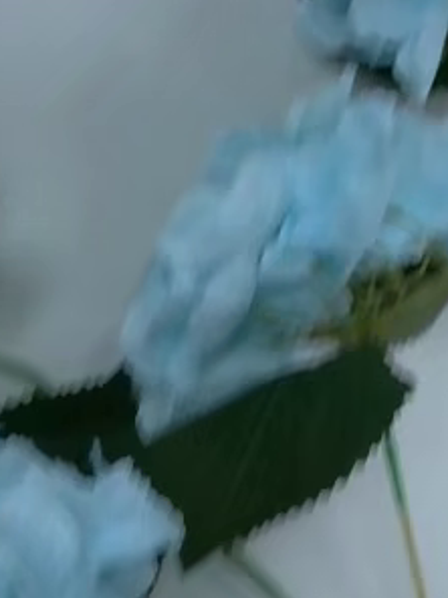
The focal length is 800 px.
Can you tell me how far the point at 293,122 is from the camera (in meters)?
0.271

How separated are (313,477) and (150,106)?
170 mm

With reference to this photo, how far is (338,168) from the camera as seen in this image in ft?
0.808

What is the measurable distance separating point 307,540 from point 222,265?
5.38 inches

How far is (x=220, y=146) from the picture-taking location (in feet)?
0.934

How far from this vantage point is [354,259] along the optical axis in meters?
0.255

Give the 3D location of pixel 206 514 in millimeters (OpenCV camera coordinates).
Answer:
(-5, 60, 217)

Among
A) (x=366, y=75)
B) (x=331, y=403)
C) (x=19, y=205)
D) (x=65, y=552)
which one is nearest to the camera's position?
(x=65, y=552)

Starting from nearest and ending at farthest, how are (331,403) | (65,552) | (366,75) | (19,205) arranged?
1. (65,552)
2. (331,403)
3. (19,205)
4. (366,75)

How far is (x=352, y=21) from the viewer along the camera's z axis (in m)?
0.338

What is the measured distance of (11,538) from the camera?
0.679ft

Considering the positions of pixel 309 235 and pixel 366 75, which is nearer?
pixel 309 235

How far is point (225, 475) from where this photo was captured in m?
0.224

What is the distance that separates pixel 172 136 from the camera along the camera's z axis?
32.3 cm

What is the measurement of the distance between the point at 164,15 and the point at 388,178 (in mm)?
131

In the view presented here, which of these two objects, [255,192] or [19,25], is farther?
[19,25]

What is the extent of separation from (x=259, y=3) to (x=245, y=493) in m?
0.230

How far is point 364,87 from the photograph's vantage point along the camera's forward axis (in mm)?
377

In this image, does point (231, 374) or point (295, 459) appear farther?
point (231, 374)

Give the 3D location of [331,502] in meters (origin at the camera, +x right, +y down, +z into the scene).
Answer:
(0.045, 0.086, 0.326)

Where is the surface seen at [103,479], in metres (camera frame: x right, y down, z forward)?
(-0.036, 0.054, 0.232)

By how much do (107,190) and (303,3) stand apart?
13.6 cm
